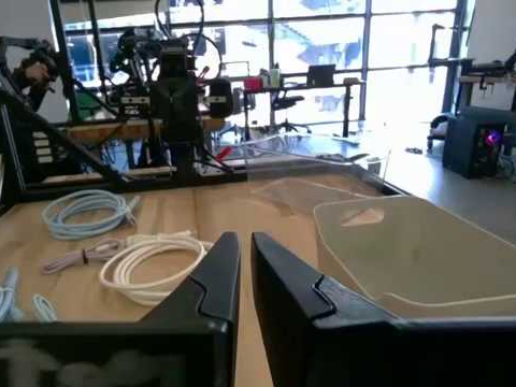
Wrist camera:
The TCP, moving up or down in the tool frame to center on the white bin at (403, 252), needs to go 0.163 m down.
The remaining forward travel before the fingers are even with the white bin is 0.281 m.
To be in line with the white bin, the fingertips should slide 0.216 m right.
